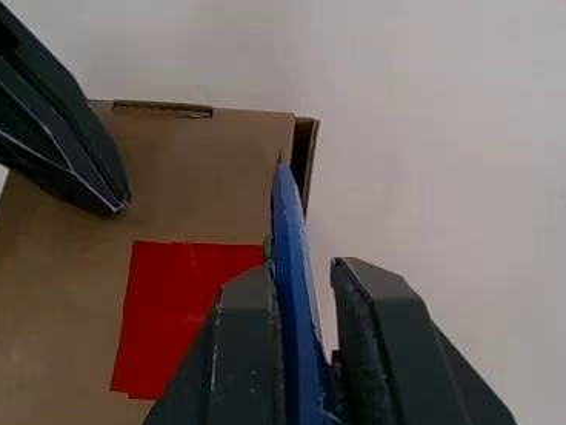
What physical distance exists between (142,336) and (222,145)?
5.9 cm

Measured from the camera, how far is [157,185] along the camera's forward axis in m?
0.168

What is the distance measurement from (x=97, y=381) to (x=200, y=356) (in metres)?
0.084

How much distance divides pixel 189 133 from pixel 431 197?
11.2 centimetres

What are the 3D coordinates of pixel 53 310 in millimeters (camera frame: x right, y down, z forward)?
(-58, 25, 151)

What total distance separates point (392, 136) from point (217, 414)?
0.702 ft

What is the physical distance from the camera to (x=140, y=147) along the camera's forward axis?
6.89 inches

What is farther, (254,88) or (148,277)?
(254,88)

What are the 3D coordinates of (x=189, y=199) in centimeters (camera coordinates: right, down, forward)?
(-2.5, -0.4, 16.6)

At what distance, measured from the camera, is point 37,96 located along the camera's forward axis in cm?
15.6

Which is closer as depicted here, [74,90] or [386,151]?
[74,90]

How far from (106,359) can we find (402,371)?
97mm

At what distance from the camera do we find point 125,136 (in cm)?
17.7

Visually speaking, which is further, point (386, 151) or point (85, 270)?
point (386, 151)

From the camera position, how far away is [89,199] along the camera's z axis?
0.523 feet

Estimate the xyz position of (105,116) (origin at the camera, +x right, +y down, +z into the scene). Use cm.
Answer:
(-5.3, -2.9, 18.1)

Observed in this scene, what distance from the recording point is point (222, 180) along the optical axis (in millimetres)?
169

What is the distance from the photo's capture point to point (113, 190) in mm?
162

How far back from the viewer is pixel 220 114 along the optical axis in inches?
7.12

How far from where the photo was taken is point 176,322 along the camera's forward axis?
0.487 ft
